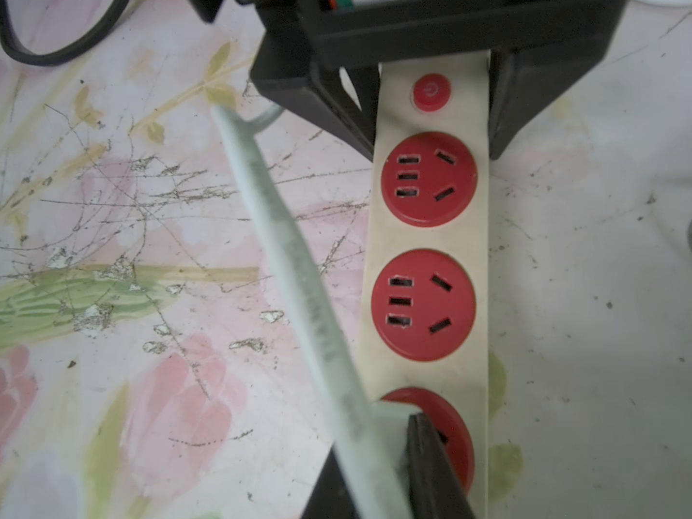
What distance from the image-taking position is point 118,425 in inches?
7.48

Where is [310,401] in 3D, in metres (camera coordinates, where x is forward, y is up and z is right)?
(0.156, -0.061, -0.015)

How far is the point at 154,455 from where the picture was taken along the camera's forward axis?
0.18m

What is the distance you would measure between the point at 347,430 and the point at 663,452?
12.5 cm

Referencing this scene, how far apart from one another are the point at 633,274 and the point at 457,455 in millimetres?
98

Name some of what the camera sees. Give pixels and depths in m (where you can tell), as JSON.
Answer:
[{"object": "small red switch", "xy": [430, 92], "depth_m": 0.128}, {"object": "pale plug", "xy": [389, 427]}, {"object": "power strip", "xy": [428, 237], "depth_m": 0.116}, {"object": "flowered table", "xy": [625, 340], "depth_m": 0.117}]

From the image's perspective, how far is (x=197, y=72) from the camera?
221 millimetres

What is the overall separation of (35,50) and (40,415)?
0.862 ft

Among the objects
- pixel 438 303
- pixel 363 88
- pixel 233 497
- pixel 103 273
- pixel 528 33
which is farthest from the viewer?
pixel 103 273

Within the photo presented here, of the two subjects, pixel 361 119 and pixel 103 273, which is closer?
pixel 361 119

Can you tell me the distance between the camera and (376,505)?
2.49 inches

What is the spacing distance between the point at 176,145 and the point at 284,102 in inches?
5.49

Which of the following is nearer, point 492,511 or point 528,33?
point 528,33

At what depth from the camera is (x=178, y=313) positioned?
191 millimetres

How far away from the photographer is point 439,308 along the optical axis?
0.356ft

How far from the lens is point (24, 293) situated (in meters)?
0.23

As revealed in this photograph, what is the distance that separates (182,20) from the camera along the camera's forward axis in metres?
0.23

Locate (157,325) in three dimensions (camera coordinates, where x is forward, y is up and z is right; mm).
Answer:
(194, -33, -102)
